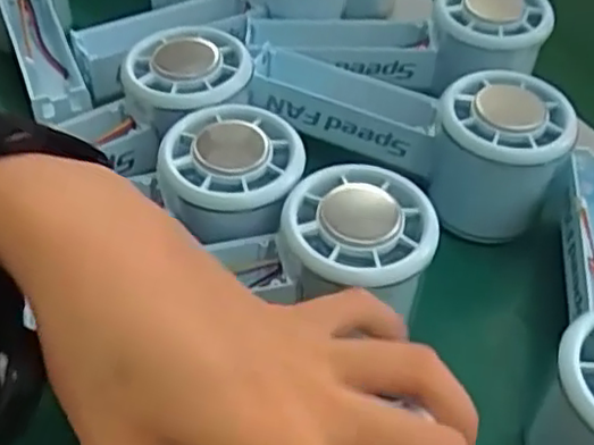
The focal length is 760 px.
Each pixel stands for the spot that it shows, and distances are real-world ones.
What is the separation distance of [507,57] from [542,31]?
32 millimetres

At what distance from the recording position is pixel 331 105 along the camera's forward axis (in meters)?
0.350

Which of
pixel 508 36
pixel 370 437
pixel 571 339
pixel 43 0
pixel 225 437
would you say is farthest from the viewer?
pixel 43 0

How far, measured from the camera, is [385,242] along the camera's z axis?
0.894ft

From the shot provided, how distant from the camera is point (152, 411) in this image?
0.184 metres

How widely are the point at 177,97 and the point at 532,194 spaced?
0.156 metres

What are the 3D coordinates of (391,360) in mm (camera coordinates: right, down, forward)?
(27, 40, 217)

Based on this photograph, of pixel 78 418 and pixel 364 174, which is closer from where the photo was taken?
pixel 78 418

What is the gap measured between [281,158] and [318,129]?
0.217ft

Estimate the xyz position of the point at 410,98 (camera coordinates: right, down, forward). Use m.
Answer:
(0.054, -0.059, 0.360)

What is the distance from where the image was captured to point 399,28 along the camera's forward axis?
1.307ft

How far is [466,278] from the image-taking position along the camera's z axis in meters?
0.350

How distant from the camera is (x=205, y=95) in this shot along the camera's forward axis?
1.057 feet

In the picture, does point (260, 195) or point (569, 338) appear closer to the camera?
point (569, 338)

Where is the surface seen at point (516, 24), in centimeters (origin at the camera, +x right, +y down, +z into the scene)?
(10.5, -9.5, 36.2)

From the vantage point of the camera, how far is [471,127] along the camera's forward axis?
0.319m

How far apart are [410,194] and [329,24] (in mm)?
145

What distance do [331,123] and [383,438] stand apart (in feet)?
0.621

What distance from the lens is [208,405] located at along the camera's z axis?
0.597ft

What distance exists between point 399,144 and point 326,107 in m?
0.038

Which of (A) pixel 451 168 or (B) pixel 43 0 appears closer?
(A) pixel 451 168

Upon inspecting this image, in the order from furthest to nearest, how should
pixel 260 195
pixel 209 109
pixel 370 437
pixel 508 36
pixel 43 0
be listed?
pixel 43 0 → pixel 508 36 → pixel 209 109 → pixel 260 195 → pixel 370 437

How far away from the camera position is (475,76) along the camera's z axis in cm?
33.5
